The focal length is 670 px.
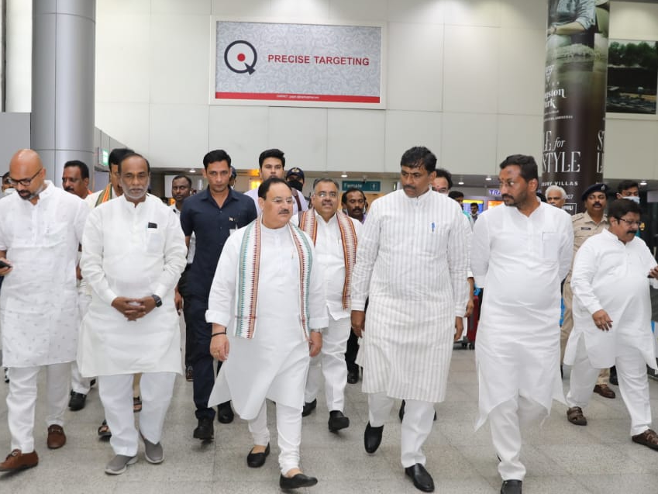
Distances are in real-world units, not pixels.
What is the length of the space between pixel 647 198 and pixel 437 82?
6.29 meters

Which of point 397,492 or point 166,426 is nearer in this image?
point 397,492

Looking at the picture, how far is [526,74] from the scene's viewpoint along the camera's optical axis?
53.2ft

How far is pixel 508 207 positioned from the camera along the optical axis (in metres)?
3.89

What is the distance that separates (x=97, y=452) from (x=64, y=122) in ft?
23.5

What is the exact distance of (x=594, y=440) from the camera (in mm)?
4679

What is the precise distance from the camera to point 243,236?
12.1 ft

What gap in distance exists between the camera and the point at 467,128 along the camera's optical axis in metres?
16.0

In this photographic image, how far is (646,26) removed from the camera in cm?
1674

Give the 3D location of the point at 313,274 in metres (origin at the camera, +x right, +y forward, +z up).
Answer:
(-0.09, 3.79, -0.16)

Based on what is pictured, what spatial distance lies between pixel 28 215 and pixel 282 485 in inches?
82.5

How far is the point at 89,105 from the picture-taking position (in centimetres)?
1026

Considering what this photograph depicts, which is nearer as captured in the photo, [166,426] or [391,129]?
[166,426]

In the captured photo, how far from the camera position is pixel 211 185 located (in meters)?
4.54

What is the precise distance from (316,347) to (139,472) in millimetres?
1250

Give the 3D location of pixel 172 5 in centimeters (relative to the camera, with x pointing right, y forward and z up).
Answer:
(-349, 1496, 538)

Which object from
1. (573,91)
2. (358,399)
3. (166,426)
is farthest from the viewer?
(573,91)

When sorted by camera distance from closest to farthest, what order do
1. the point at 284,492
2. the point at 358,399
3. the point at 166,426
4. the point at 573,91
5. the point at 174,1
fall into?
the point at 284,492, the point at 166,426, the point at 358,399, the point at 573,91, the point at 174,1

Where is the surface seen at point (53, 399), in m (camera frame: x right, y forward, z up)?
(-1.74, 4.11, -0.96)

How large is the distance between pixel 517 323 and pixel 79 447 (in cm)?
276

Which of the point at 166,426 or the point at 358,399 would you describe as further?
the point at 358,399

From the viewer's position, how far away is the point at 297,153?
607 inches

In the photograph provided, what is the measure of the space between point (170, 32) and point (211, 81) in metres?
1.42
